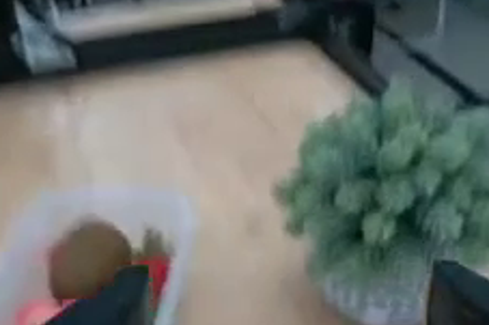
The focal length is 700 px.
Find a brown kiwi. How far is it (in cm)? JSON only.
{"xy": [91, 252], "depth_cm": 46.2}
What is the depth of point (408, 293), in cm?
42.5
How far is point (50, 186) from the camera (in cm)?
60.9
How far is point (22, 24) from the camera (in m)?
0.790
